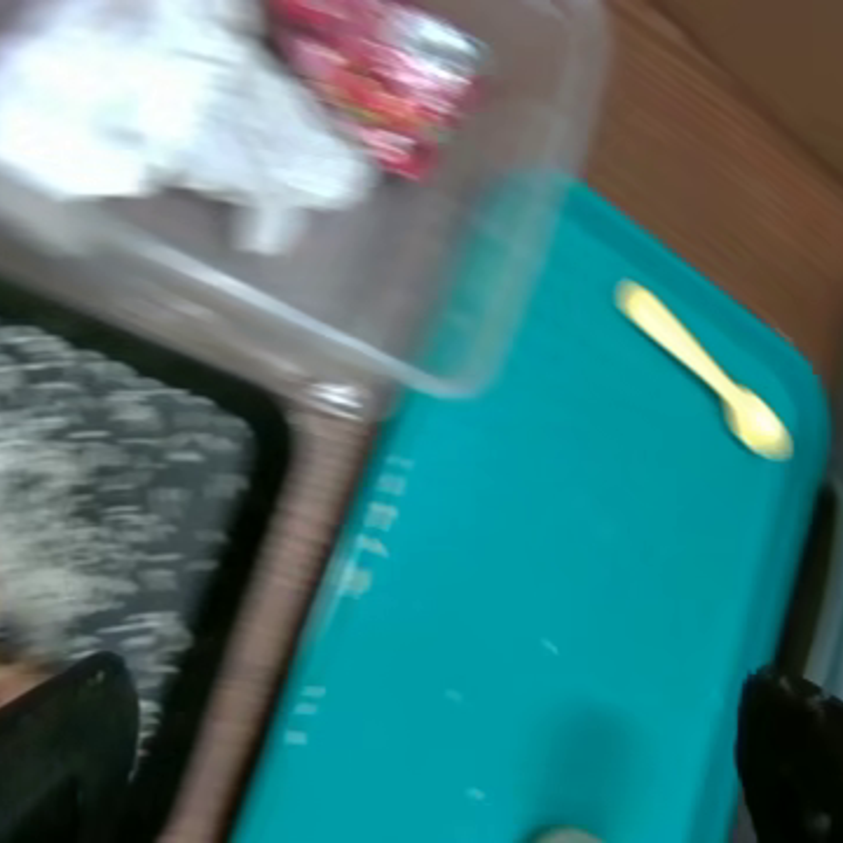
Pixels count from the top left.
What's the hand-relative offset to the red wrapper at <387, 62>, in mm?
=> Head 24 millimeters to the left, 69 millimeters up and 309 millimeters forward.
